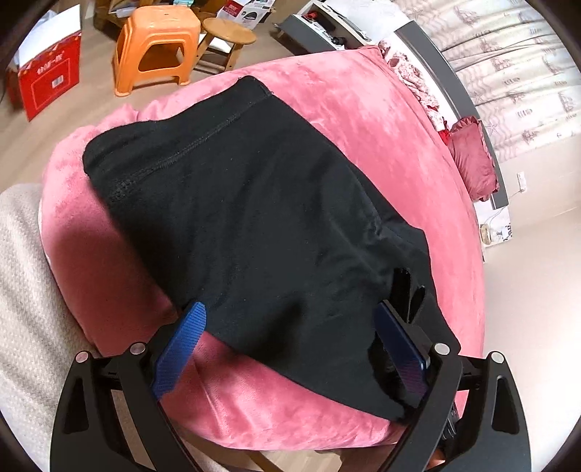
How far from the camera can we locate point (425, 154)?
58.7 centimetres

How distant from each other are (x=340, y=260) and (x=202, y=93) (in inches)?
8.76

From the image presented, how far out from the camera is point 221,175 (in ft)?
0.49

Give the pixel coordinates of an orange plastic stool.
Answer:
(156,47)

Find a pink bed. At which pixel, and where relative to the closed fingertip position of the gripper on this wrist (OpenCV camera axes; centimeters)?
(363, 109), offset (14.6, -30.3, 24.5)

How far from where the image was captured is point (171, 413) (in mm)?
101

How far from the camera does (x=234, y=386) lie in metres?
0.13

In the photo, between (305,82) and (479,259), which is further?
(479,259)

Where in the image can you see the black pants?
(254,225)

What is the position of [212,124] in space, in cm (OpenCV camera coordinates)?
(-6.2, -9.3, 15.0)

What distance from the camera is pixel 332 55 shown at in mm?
422

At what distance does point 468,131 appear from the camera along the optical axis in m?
1.17

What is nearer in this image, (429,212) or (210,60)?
(429,212)

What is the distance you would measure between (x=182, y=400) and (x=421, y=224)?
459 millimetres

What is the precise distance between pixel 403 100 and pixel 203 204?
944 mm

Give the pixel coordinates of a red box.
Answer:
(47, 76)

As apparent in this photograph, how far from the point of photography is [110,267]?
102 mm

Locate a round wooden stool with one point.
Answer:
(229, 36)

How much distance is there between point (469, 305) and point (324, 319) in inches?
30.78

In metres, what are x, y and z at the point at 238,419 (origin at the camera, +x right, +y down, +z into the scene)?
(-0.040, 0.134, 0.127)

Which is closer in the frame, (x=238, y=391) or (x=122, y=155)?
(x=122, y=155)

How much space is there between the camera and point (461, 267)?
0.58 meters
